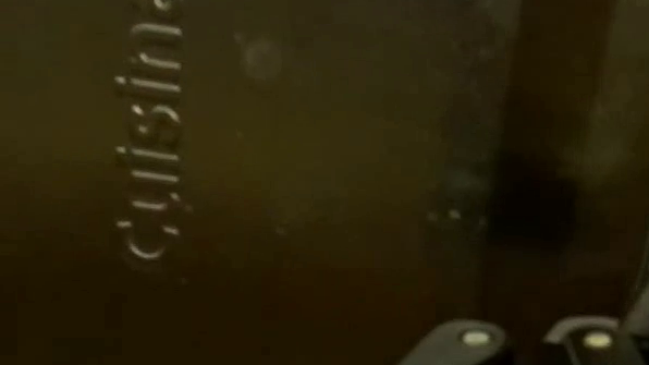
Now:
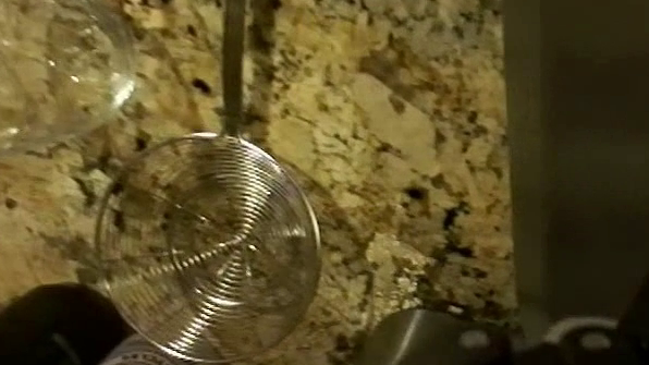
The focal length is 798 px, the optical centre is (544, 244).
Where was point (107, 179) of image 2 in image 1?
out of view
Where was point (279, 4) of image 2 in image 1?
out of view
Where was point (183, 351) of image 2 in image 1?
out of view
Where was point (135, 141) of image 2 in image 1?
out of view
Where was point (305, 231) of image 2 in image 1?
out of view
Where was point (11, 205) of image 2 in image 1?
out of view
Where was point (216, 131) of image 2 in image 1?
out of view
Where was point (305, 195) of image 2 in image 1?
out of view
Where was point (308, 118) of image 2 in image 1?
out of view
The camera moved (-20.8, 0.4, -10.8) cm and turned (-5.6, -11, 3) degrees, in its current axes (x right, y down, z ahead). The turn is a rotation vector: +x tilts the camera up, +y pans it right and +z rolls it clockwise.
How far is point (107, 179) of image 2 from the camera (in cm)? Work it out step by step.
Match in image 1: out of view, so can't triangulate
Depth by eye ≈ 52.2 cm
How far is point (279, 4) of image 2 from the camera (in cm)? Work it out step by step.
Match in image 1: out of view, so can't triangulate
Depth by eye ≈ 45.8 cm
